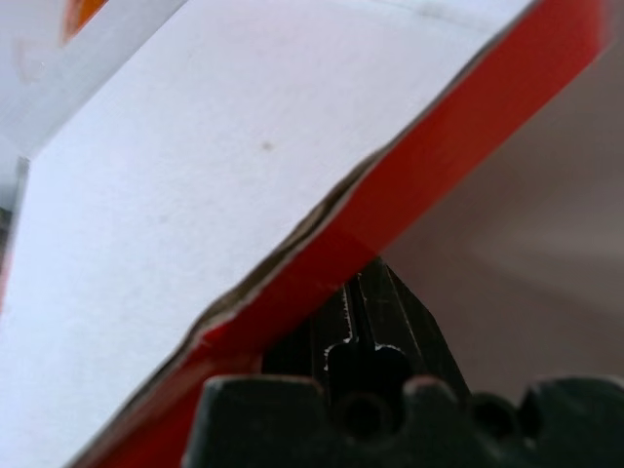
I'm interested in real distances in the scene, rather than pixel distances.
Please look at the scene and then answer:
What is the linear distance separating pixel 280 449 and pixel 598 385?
4.7 cm

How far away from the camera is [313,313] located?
0.067 meters

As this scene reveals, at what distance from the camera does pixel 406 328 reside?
0.210 feet

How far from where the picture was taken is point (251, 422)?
2.04 inches

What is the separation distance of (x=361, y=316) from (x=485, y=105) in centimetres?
5.2

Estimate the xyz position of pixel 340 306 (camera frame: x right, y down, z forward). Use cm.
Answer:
(0.6, 1.2, 6.6)

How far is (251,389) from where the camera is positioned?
0.055m

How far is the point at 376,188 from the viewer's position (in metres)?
0.069

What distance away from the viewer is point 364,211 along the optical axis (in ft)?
0.222

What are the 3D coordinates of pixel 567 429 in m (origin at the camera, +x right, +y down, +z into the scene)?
(0.035, 0.026, 0.051)

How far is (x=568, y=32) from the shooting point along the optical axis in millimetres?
81

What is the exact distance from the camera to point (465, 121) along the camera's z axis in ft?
0.259

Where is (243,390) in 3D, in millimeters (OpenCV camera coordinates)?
(-9, 22, 55)

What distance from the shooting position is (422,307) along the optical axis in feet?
0.226

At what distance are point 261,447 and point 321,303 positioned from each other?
0.025m
